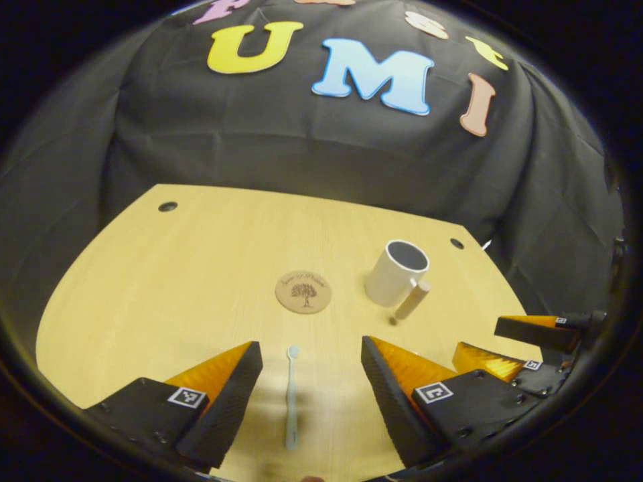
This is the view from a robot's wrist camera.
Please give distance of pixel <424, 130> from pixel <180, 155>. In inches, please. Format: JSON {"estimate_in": 35.8}
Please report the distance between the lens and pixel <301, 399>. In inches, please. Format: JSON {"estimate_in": 7.6}
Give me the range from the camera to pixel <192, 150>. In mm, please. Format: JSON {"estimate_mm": 636}
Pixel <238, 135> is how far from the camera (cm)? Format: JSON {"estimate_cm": 61.9}
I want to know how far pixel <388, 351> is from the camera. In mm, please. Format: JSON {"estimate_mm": 111}
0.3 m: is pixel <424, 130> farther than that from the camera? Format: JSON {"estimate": true}
